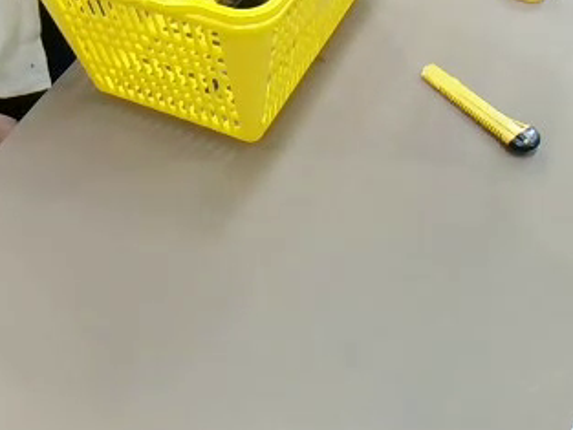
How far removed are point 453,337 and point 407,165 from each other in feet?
0.57

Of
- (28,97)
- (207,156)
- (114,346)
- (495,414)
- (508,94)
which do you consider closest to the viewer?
(495,414)

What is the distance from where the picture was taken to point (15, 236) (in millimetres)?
575

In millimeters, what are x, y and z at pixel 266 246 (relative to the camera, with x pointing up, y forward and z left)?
(-26, 567, 17)

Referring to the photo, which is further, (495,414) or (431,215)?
(431,215)

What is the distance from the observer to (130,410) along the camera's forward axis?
0.49 meters

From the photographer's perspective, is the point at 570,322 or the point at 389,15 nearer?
the point at 570,322

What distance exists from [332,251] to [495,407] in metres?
0.19

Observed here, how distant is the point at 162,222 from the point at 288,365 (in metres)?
0.17

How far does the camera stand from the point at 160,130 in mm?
637

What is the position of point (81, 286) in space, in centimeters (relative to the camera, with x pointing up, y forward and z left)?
(-5.9, 54.7, 17.6)

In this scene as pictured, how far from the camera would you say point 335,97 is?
659 mm

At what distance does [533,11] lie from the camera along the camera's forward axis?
74.5cm

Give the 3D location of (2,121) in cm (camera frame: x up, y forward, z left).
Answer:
(11.4, 71.6, 32.6)

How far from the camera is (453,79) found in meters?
0.66

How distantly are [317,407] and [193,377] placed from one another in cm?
10.0

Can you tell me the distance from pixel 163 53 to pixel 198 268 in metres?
0.18

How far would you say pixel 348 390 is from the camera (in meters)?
0.50

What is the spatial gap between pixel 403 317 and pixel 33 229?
13.32 inches

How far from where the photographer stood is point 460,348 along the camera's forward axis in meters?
0.51

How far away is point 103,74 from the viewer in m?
0.62

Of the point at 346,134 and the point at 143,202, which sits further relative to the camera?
the point at 346,134

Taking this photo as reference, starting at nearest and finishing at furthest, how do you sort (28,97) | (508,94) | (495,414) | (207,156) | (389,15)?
(495,414) < (207,156) < (508,94) < (389,15) < (28,97)
